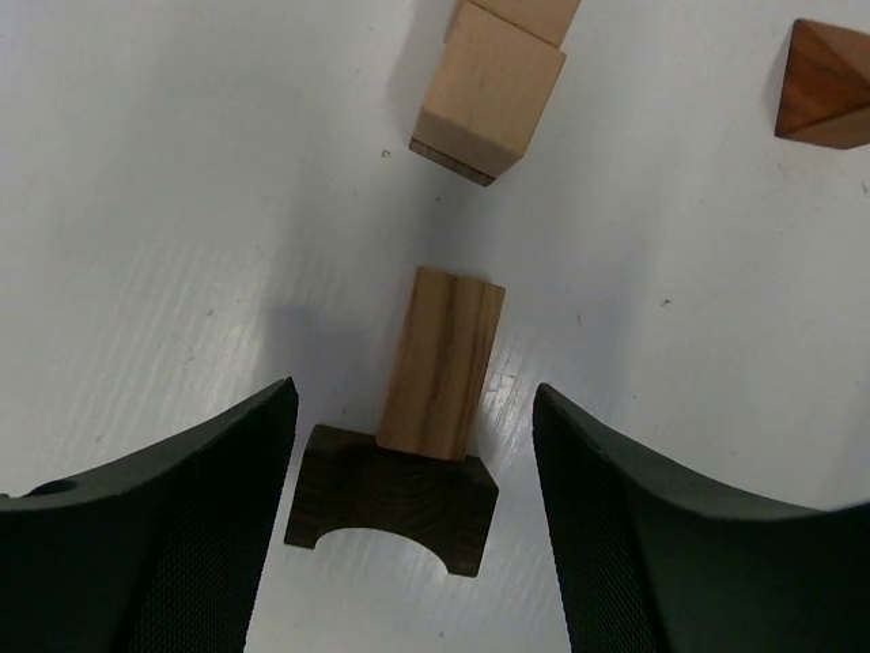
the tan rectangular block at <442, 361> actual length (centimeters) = 6
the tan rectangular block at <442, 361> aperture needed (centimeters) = 3
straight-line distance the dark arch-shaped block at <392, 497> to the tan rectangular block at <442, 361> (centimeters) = 5
